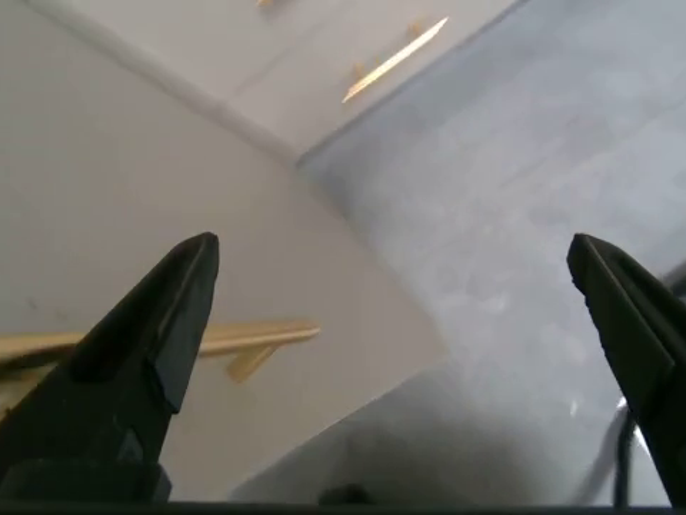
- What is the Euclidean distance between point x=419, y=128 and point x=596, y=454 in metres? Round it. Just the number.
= 0.58
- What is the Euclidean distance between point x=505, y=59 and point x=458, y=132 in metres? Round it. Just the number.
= 0.14
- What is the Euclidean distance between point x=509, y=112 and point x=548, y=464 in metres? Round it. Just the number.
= 0.55
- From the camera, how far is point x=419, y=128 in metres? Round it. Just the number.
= 0.80
